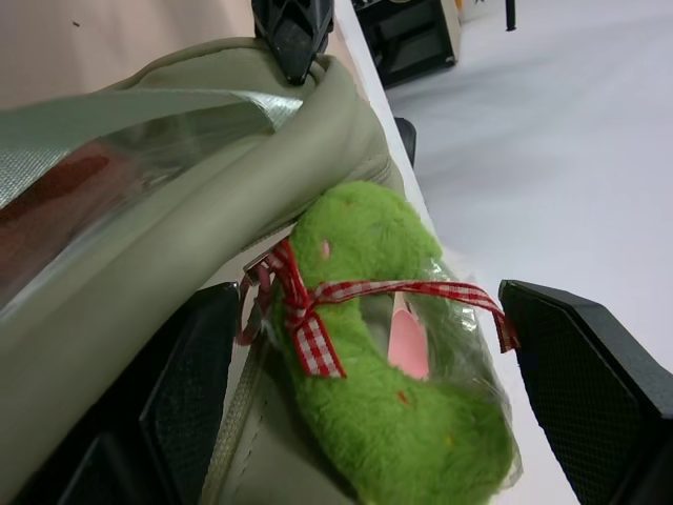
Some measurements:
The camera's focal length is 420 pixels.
Is the bright lime-green curved plush keychain seen at (x=393, y=388) in front of pixel (x=114, y=27), as seen from the camera? Return JSON.
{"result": true}
Estimate depth: pixel (x=186, y=371). [cm] Return JSON.
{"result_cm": 6.7}
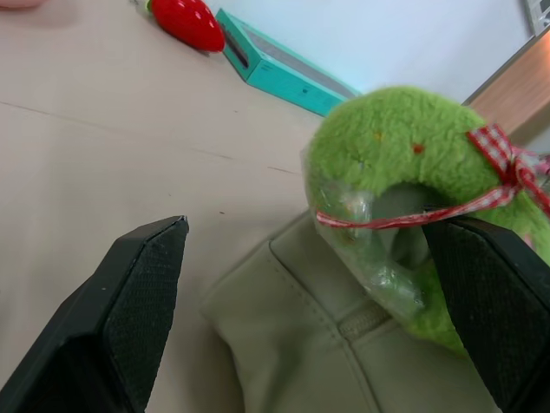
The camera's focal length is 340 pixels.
Estimate depth: the keychain seen at (x=389, y=146). [cm] Return JSON.
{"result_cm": 9.6}
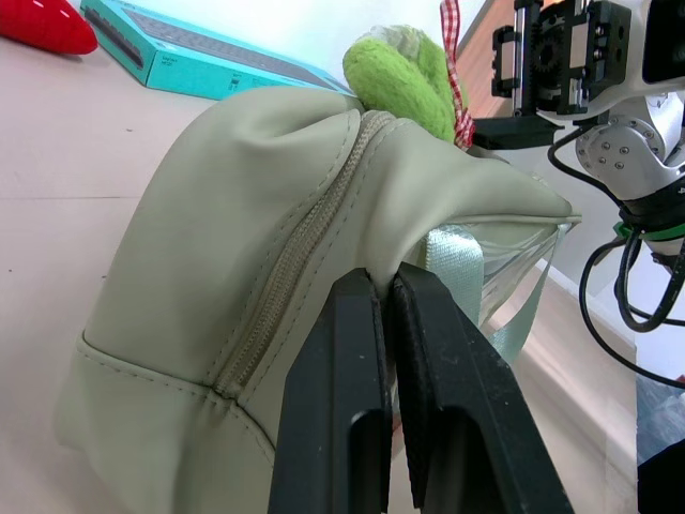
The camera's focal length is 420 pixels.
Estimate depth: pixel (x=574, y=481). [cm] Return JSON.
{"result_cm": 29.8}
